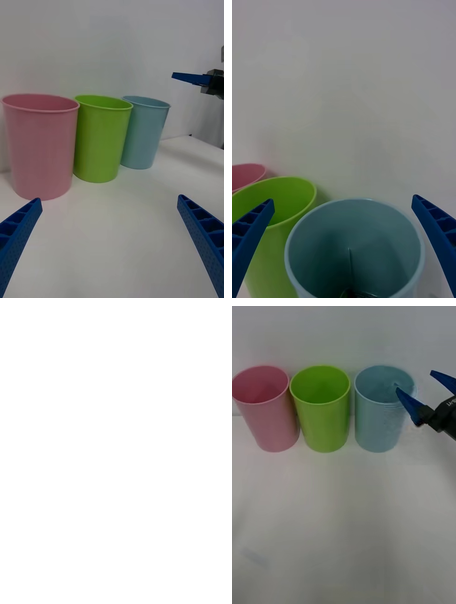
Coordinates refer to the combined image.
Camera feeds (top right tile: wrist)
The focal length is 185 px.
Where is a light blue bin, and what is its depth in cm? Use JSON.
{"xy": [353, 242], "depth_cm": 31.1}
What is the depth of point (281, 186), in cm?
39.7
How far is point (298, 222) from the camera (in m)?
0.260
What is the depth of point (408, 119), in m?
0.240
